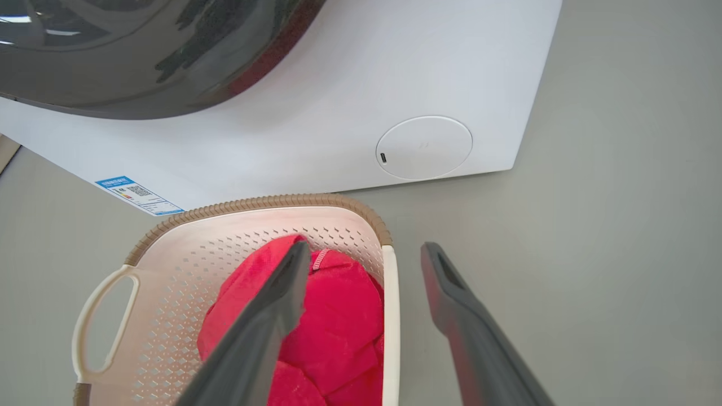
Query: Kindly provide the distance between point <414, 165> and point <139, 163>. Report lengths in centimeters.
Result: 30.6cm
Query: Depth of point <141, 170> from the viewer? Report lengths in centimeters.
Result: 31.1cm
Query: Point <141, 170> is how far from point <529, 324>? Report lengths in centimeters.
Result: 47.5cm
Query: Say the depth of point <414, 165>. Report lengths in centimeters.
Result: 30.6cm
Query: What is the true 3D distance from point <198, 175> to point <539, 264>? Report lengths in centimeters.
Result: 42.1cm
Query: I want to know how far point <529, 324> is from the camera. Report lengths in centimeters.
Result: 30.6cm
